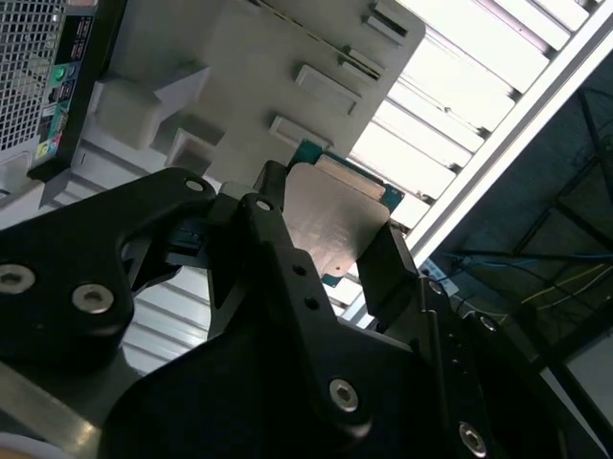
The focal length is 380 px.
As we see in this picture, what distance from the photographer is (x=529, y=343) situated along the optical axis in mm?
1545

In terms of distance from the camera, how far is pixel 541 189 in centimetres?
123.0

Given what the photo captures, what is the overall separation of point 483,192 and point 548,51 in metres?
0.131

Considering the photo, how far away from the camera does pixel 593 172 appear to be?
1.179m

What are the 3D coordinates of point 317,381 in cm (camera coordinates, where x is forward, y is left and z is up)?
(6.1, -0.2, -2.5)

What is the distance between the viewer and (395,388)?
0.250 feet

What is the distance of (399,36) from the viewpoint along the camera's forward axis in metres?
0.282

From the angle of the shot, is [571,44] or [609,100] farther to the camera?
[609,100]

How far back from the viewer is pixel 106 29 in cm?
29.6

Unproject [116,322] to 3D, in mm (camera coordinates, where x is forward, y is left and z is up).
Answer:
(60, 30, -15)

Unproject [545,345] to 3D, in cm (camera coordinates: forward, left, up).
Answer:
(131.9, -84.5, -41.6)

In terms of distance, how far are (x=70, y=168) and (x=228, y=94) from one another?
167mm

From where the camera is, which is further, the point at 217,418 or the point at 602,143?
the point at 602,143

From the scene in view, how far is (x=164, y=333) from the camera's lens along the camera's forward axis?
47.3 cm

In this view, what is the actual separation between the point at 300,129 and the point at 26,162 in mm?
225

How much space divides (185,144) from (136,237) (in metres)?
0.269

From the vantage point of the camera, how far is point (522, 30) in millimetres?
307

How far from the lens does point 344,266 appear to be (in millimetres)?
155

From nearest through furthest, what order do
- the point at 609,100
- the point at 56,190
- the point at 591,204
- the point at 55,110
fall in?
the point at 55,110 < the point at 56,190 < the point at 609,100 < the point at 591,204

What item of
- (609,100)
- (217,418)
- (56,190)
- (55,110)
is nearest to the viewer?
(217,418)

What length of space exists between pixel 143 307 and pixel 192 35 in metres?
0.310

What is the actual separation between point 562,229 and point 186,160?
1359mm

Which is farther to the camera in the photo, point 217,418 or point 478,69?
point 478,69
